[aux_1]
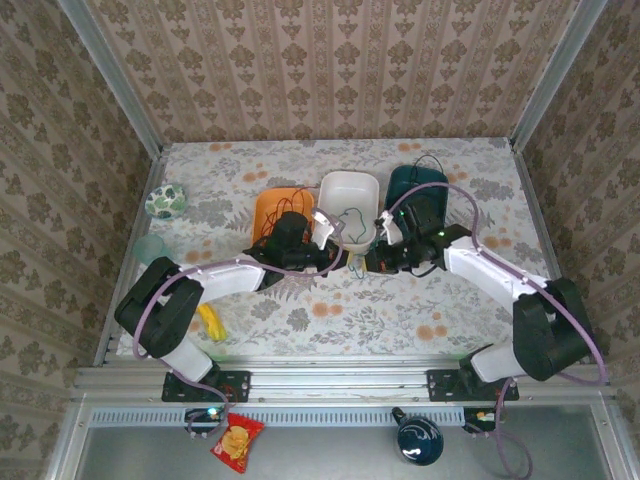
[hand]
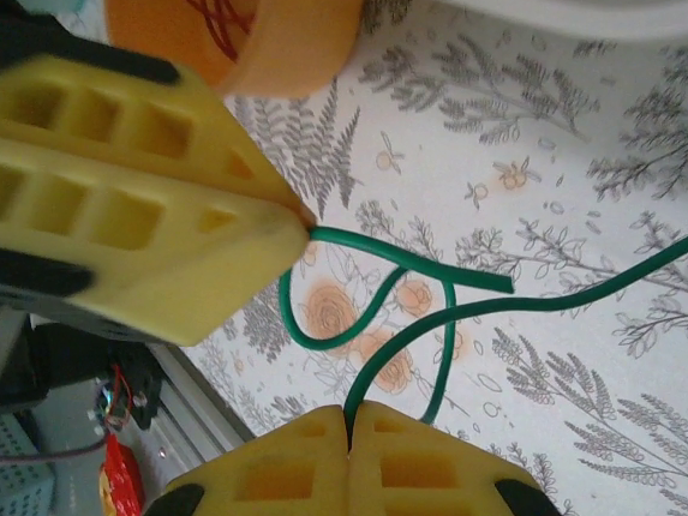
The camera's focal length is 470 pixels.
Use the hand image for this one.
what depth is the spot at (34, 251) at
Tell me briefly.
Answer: 0.076 m or so.
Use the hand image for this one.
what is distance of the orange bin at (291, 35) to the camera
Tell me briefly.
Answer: About 0.186 m from the camera.
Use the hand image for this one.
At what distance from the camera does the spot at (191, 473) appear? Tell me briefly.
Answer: I'd estimate 0.067 m.
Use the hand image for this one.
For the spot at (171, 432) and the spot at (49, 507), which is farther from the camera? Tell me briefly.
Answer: The spot at (49, 507) is further.
